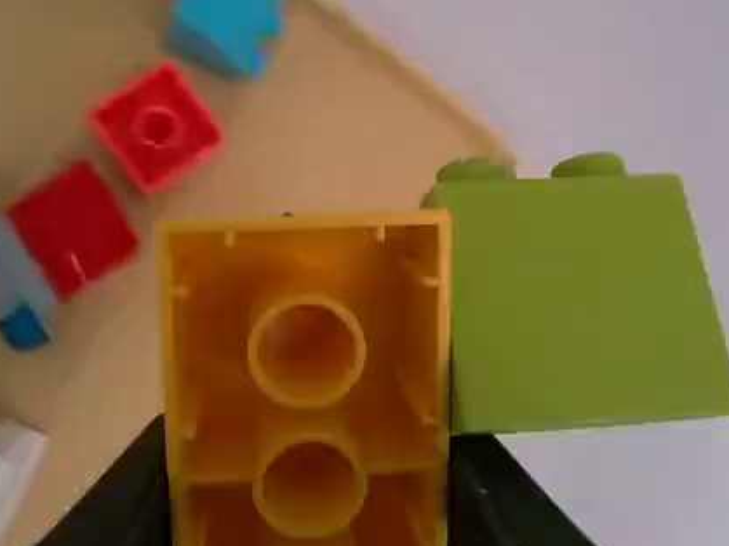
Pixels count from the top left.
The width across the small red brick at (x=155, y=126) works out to 1.3 in.
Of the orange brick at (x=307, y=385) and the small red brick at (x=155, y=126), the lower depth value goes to the orange brick.
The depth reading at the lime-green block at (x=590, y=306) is 3.1 in.
